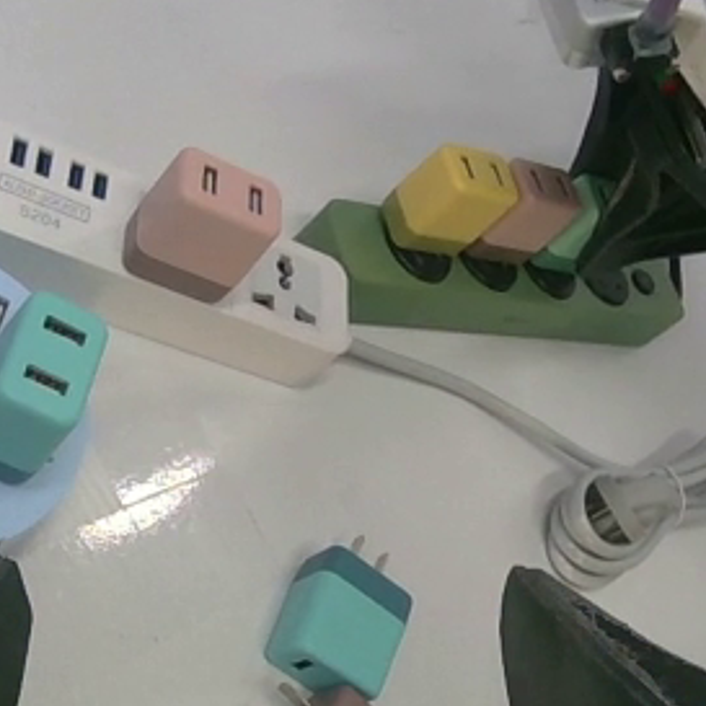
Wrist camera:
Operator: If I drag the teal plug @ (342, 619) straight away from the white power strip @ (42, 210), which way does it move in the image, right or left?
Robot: right
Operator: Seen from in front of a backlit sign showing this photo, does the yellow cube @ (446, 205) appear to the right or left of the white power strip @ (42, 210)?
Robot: right
